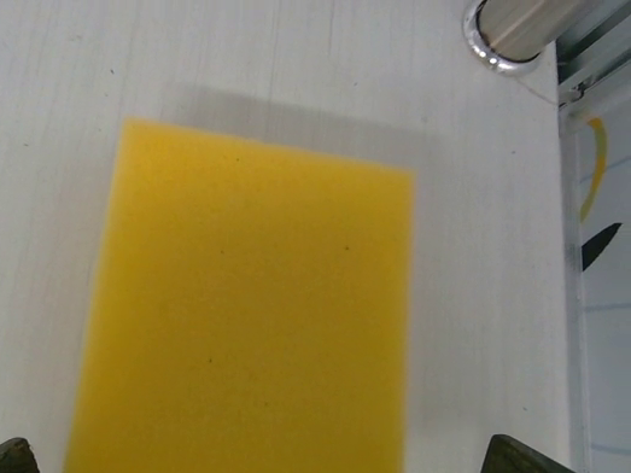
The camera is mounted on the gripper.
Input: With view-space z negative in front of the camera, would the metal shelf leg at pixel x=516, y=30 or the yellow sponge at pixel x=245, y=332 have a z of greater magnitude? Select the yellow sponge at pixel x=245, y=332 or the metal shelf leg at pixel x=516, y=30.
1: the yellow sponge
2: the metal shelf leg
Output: 2
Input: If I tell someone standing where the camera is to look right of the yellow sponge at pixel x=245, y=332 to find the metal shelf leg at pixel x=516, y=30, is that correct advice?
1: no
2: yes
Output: 2
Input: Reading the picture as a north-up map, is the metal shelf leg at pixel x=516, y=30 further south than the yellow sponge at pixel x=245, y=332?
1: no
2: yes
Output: 1
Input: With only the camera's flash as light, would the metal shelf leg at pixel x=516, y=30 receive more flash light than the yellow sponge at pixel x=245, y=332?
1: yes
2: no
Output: 2
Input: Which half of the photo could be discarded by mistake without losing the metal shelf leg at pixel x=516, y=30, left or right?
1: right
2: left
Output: 2
